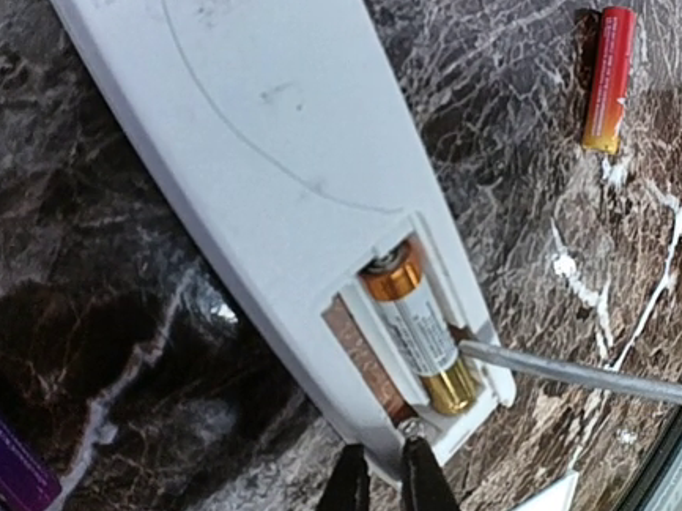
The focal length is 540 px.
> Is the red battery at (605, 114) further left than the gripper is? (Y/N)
N
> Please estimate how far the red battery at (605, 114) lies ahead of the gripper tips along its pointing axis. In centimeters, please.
7.3 centimeters or so.
